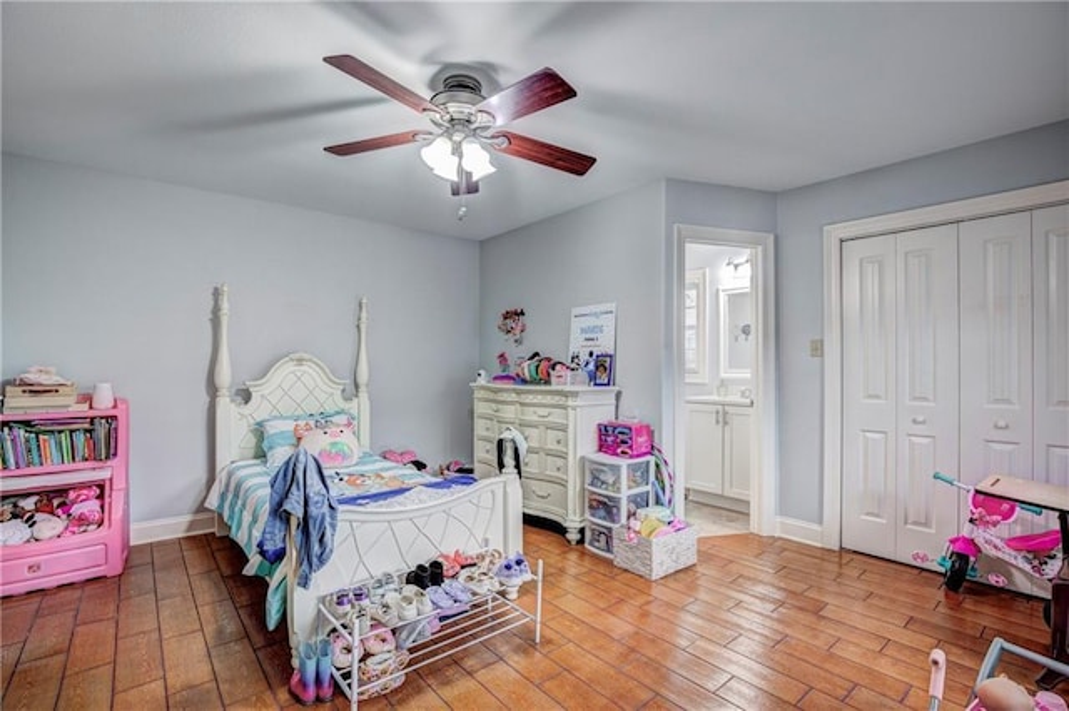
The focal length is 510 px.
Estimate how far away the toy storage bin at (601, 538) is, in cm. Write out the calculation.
Opposite edges: (586, 522), (611, 559)
True size ≈ 30.4 cm
Size in pixels = √((611 − 586)² + (559 − 522)²) = 45 px
Distance = focal length × true size ÷ size in pixels = 510 × 30.4 ÷ 45 = 344.5 cm
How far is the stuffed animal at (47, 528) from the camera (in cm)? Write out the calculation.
Opposite edges: (29, 526), (66, 526)
True size ≈ 20.6 cm
Size in pixels = 66 − 29 = 37 px
Distance = focal length × true size ÷ size in pixels = 510 × 20.6 ÷ 37 = 283.9 cm
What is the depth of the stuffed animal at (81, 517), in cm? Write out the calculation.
Opposite edges: (63, 515), (103, 515)
True size ≈ 23.0 cm
Size in pixels = 103 − 63 = 40 px
Distance = focal length × true size ÷ size in pixels = 510 × 23.0 ÷ 40 = 293.2 cm
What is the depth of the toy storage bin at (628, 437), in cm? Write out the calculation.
Opposite edges: (596, 439), (653, 439)
True size ≈ 39.1 cm
Size in pixels = 653 − 596 = 57 px
Distance = focal length × true size ÷ size in pixels = 510 × 39.1 ÷ 57 = 349.8 cm
